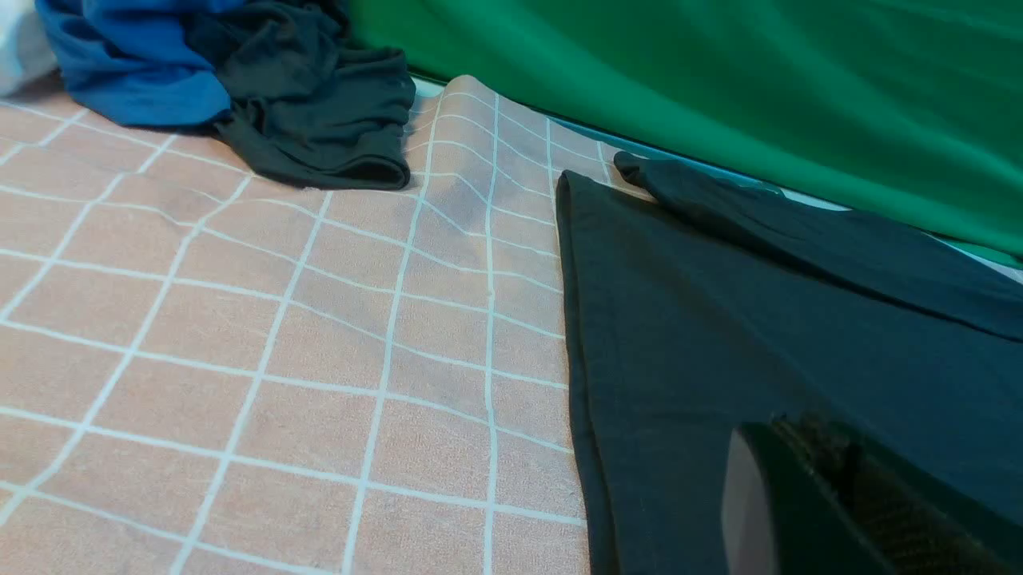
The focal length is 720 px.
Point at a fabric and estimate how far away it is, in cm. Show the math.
Position in the image: (321, 94)
Endpoints: (230, 94), (413, 94)
Apparent size = 413 - 230 = 183 px
Physical size ≈ 13.0 cm
Depth = focal length * physical size / apparent size = 720 * 13.0 / 183 = 51.1 cm
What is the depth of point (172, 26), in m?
0.50
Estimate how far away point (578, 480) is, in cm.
31.7
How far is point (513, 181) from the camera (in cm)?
51.0
